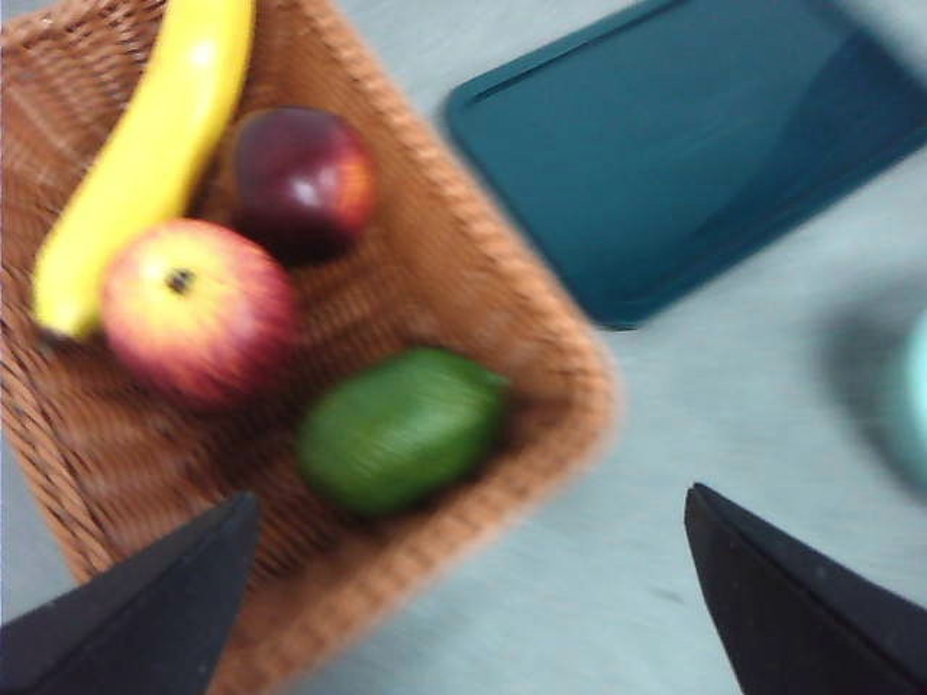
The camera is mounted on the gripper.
(1) I need the approach-axis distance from the fingertips to the banana.
A) 20.3 cm B) 37.3 cm C) 11.1 cm
Solution: A
(2) How much should the claw move across and up or down to aim at the banana?
A) right: 14.8 cm / up: 4.9 cm B) left: 14.8 cm / down: 4.9 cm C) right: 14.8 cm / down: 4.9 cm D) left: 14.8 cm / up: 4.9 cm
Solution: D
(3) What is the two-direction offset between the gripper axis and the dark maroon fruit?
A) right: 7.4 cm / up: 4.1 cm B) left: 7.4 cm / up: 4.1 cm C) right: 7.4 cm / down: 4.1 cm D) left: 7.4 cm / down: 4.1 cm
Solution: B
(4) Is the gripper's aim off the avocado by no more than 3 cm?
A) No B) Yes
Solution: A
(5) For alignment with the red-orange peach, what lateral step should the arm take?
A) right: 10.4 cm B) left: 10.4 cm
Solution: B
